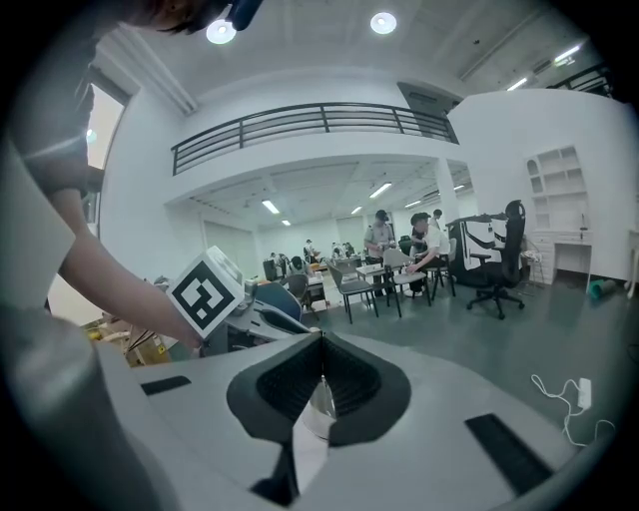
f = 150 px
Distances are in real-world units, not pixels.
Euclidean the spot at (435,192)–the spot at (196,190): 8.29 m
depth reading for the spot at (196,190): 2.17 m
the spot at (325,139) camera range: 2.21 m
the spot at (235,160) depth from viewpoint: 2.12 m
